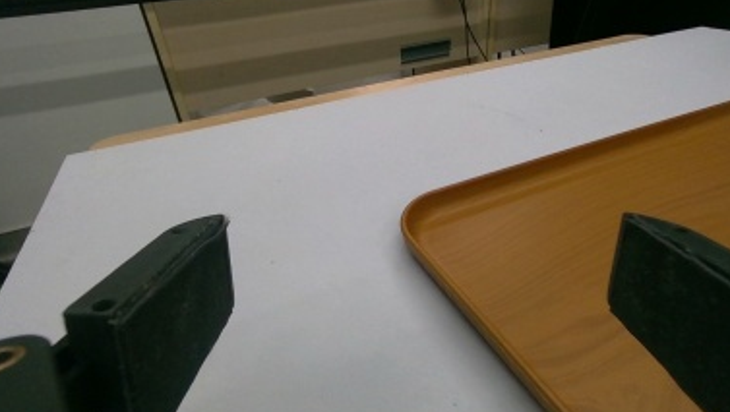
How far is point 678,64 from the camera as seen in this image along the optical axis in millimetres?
451

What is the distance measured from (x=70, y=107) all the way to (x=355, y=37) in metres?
0.875

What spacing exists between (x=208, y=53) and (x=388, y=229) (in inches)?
49.03

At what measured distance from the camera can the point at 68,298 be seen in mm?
210

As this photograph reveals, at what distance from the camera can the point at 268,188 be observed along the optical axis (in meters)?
0.290

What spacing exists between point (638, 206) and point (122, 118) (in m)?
1.352

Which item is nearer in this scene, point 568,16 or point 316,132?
point 316,132

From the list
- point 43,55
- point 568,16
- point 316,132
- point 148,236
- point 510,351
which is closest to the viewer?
point 510,351

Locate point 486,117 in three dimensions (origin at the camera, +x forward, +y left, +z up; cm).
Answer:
(36.8, -10.8, 7.9)

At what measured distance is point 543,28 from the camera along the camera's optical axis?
5.465 feet

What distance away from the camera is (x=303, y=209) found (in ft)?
0.860

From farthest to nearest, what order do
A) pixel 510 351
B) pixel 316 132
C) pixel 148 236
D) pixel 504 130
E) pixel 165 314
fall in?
pixel 316 132 → pixel 504 130 → pixel 148 236 → pixel 510 351 → pixel 165 314

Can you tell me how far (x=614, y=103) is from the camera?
0.370 meters

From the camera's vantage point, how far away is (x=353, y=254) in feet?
0.726

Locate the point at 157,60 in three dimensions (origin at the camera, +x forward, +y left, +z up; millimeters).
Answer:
(1213, 594, 417)

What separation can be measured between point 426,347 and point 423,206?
3.50 inches

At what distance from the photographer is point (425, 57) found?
1556 millimetres

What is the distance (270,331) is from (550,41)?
1.557 m

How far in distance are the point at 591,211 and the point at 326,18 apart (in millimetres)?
1305

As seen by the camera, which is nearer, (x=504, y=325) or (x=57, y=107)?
(x=504, y=325)

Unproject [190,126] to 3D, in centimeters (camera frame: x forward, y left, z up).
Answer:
(45.0, 18.5, 8.4)

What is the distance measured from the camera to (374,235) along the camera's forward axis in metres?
0.234
